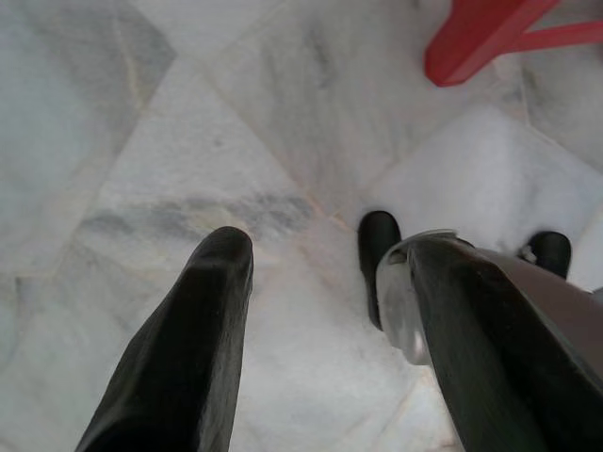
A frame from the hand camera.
[request] dist the stool leg near (480,38) to point (127,266)?
[reply] around 63.2 cm
[request] Is point (576,245) nearer the camera than the stool leg near (480,38), or is it the reverse?
[reply] the stool leg near (480,38)
[request] Report the depth value at point (127,266).
[reply] around 65.2 cm
[request] depth from camera for point (272,57)
[reply] around 61.4 cm
[request] Depth reading at point (57,32)?
[reply] around 62.0 cm
[request] Calculate the distance from point (57,32) to point (399,228).
[reply] around 64.6 cm
[request] What's the range from the camera to point (383,402)?
[reply] around 64.7 cm
